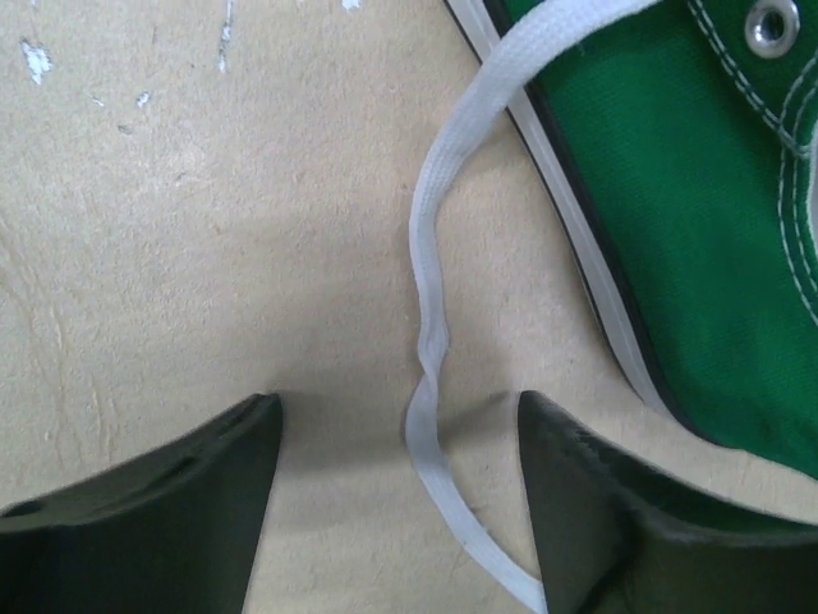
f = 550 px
**Do you disagree or agree: the gripper isn't to the right of the metal eyelet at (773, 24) in the wrist camera image. Answer in JSON.**
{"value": "agree"}

**If rows were numbered upward starting from the bottom edge, which of the green canvas sneaker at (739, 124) or the metal eyelet would be in a higher-numbered row? Answer in JSON.**
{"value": "the metal eyelet"}

**To centre the green canvas sneaker, which direction would be counterproductive to pan, left or right? Answer in JSON.**
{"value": "left"}

**Suppose a grasp at the current spot misses the metal eyelet. Seen from the camera, which side of the metal eyelet did the empty grasp land on, right or left? Answer in JSON.**
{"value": "left"}

**Would a rule saying the gripper must be to the right of the green canvas sneaker, in the camera's view, be satisfied? Answer in JSON.**
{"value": "no"}

